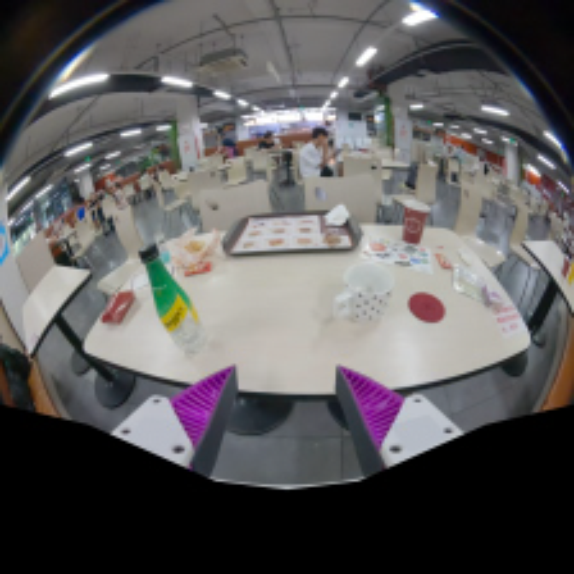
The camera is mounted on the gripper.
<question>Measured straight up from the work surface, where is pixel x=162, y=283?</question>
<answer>~16 centimetres</answer>
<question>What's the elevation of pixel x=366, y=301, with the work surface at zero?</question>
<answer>~6 centimetres</answer>
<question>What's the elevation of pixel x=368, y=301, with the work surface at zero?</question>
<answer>~6 centimetres</answer>
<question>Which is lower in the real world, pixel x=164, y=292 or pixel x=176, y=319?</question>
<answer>pixel x=176, y=319</answer>
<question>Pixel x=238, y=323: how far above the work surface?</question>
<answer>~0 centimetres</answer>
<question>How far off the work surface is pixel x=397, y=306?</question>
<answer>~0 centimetres</answer>
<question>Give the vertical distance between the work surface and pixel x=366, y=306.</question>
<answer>~5 centimetres</answer>
